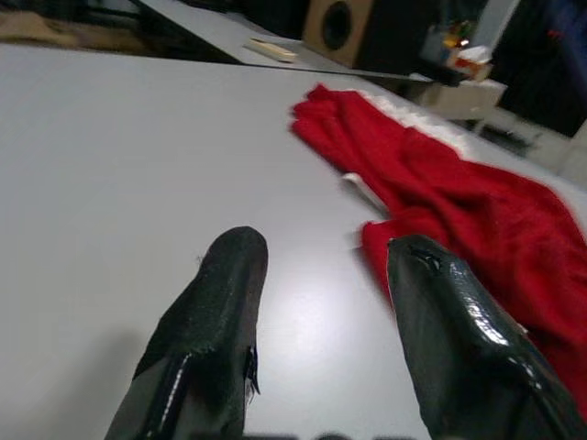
- the surface at (563, 355) observed depth (centimeters): 21.1
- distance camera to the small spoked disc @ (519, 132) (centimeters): can't see any small spoked disc
- the surface at (476, 313) → the surface at (477, 243) length (centimeters): 23.0
- the crumpled red cloth garment @ (459, 203) range from camera (centimeters): 32.2
